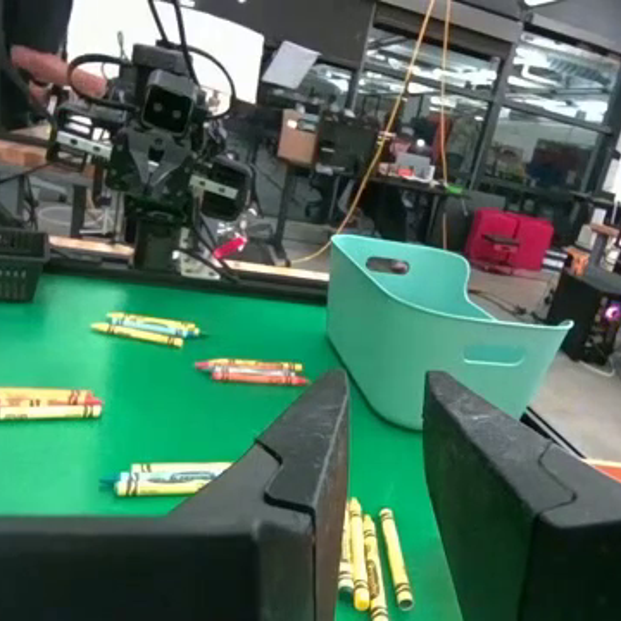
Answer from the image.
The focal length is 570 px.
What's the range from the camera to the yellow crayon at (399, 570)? Around 12.9 in.
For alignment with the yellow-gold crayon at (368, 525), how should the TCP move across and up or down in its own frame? Right 0.3 in, down 8.0 in.
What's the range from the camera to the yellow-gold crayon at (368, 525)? Around 14.3 in.
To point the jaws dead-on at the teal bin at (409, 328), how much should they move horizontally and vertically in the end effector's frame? Right 1.8 in, down 4.9 in.
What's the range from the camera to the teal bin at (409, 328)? Around 18.2 in.
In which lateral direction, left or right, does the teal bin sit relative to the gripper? Right.
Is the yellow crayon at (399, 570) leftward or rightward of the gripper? Right.
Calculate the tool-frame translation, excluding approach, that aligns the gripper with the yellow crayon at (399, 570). Right 0.9 in, down 8.0 in.
